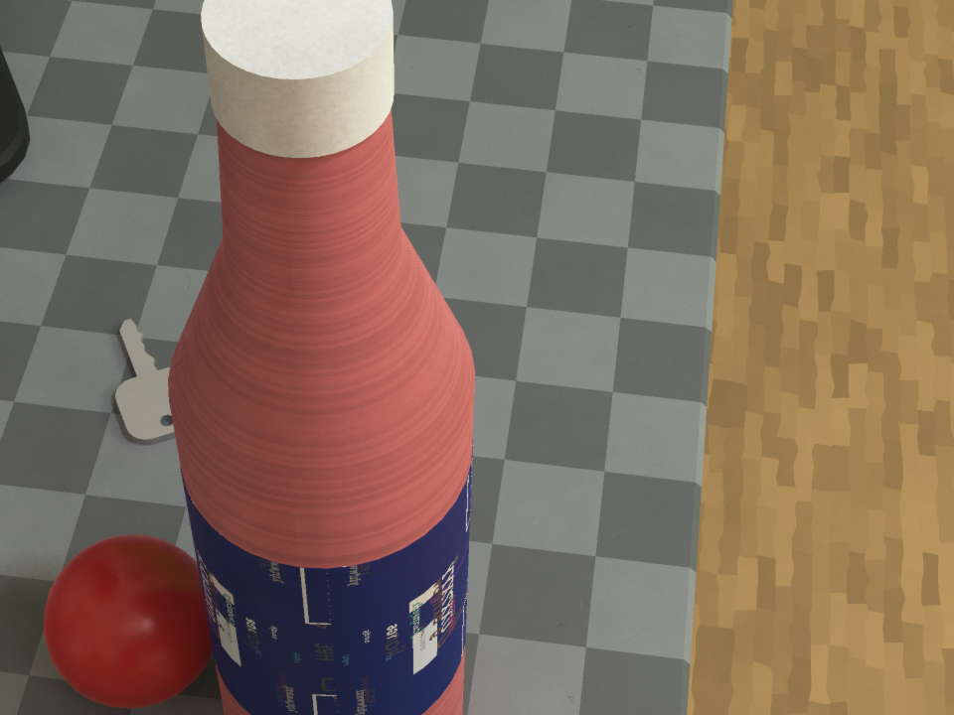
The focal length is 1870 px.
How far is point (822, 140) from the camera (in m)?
1.47
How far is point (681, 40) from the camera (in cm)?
63.2
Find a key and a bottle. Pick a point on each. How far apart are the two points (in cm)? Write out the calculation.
Key: pixel (143, 393), depth ≈ 53.0 cm
Bottle: pixel (322, 385), depth ≈ 33.4 cm
Offset across the image ≈ 6.7 cm
Depth offset = 53.0 − 33.4 = 19.6 cm
Distance = √(offset across the image² + depth offset²) = √(6.7² + 19.6²) = 20.7 cm
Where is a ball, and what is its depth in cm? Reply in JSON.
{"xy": [128, 622], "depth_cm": 44.3}
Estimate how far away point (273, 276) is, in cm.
32.0
